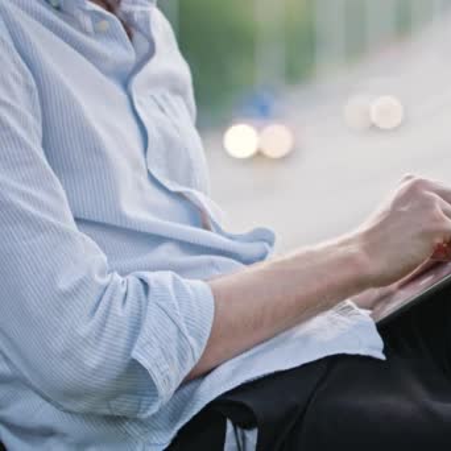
Prompt: What's the real length of the shirt cuff at <173, 332>, longest dimension?
Response: 0.4 ft

Prompt: I want to know how far the shirt cuff at <173, 332> is from the camera.
Response: 5.3 ft

